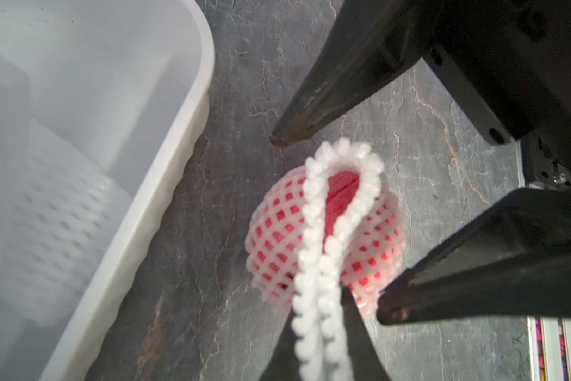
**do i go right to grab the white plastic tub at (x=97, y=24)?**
no

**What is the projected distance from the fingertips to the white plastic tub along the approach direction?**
Approximately 11.8 centimetres.

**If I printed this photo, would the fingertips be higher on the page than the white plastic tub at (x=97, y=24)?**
No.

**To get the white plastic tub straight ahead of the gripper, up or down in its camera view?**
I'd say up.

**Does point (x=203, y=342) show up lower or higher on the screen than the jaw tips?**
Point (x=203, y=342) is lower in the picture.

